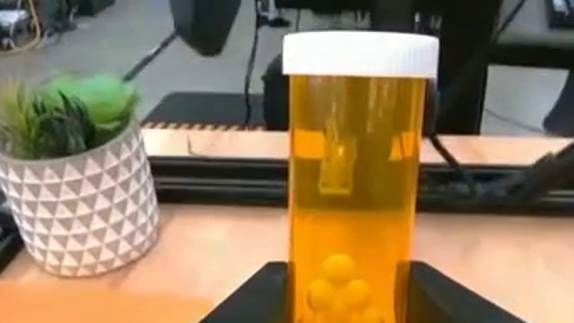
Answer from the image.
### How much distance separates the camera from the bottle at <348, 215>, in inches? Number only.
3.6

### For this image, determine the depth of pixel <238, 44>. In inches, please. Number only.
149.5

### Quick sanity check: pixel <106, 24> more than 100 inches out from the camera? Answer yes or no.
Yes

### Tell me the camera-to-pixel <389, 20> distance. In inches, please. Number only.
11.1

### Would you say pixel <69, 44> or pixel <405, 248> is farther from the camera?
pixel <69, 44>

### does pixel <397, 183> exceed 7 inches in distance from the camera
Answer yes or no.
No

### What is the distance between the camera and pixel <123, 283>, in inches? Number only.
19.4

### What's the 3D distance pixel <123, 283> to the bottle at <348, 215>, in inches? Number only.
17.5

